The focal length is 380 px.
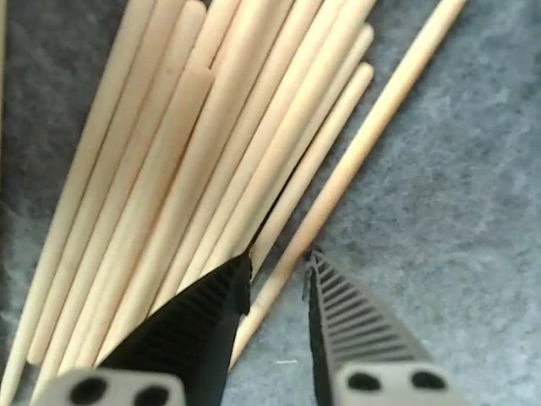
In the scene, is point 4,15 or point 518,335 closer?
point 4,15

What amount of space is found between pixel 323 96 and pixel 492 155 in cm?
5.2

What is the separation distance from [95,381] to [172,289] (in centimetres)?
5.2

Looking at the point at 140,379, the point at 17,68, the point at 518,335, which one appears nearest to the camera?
the point at 140,379

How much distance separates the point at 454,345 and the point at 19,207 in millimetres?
155

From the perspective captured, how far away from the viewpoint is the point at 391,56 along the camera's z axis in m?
0.094

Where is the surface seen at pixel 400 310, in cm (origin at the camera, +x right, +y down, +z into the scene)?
(4.5, 3.8, 13.4)

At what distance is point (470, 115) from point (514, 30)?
0.85 inches

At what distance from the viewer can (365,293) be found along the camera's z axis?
0.102 metres

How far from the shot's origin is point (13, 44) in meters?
0.092

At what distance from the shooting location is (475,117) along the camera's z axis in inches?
4.00

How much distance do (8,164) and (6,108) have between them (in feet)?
0.054

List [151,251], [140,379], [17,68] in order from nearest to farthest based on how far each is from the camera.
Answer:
[140,379] → [17,68] → [151,251]

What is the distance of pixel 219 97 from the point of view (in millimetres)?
94

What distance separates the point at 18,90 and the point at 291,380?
0.441 ft

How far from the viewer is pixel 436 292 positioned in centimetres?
13.0

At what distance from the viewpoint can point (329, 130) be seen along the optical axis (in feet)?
0.322

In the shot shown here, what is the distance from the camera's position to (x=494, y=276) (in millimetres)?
127

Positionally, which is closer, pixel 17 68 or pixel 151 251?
pixel 17 68

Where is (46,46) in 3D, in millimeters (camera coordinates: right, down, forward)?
(-54, -38, 92)

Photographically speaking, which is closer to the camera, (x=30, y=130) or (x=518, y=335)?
(x=30, y=130)

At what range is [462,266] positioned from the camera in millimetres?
125

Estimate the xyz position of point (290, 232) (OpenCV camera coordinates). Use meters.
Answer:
(0.006, 0.009, 0.119)
